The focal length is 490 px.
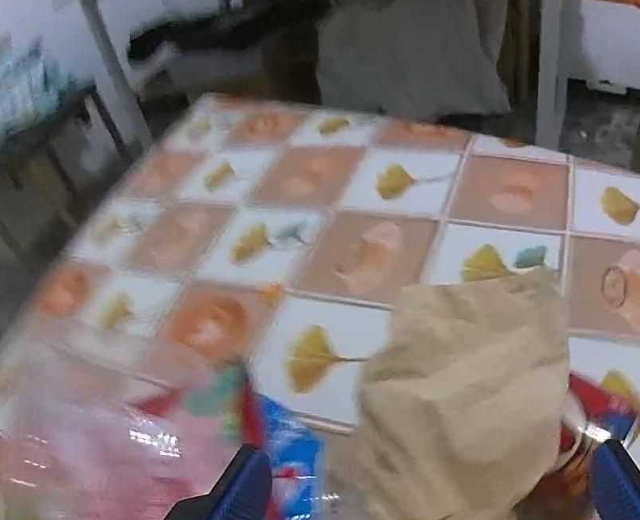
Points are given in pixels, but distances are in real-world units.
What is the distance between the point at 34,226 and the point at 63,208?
361mm

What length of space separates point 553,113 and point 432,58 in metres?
0.561

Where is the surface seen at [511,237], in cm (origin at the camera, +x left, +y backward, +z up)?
(-14.2, -34.5, 1.9)

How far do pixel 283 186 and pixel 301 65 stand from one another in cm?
90.8

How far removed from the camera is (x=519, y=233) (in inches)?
13.63

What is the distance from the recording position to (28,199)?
148.2cm

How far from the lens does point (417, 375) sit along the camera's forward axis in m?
0.194

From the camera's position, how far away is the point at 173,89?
128.2 cm

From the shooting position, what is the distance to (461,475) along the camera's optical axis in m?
0.167

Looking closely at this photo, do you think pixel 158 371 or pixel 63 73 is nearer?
pixel 158 371

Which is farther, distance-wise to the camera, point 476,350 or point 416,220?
point 416,220

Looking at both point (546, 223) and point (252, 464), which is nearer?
point (252, 464)

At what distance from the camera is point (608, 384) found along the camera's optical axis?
0.240m

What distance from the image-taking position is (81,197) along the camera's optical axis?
1.679m

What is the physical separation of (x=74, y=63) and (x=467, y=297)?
1.722 m

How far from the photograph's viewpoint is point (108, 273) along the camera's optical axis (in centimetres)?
44.6

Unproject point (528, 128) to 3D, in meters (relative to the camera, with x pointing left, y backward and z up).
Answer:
(-0.564, -1.246, 0.386)
